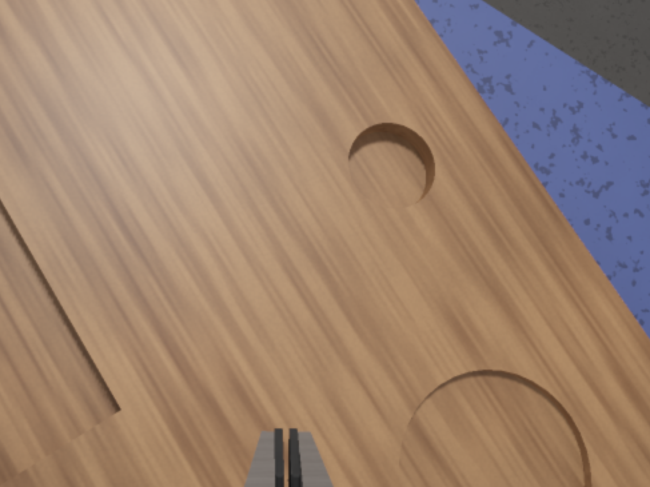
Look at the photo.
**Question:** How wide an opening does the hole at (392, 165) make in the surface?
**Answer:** 2 cm

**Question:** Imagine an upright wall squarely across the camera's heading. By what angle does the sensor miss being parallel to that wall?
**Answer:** 72 deg

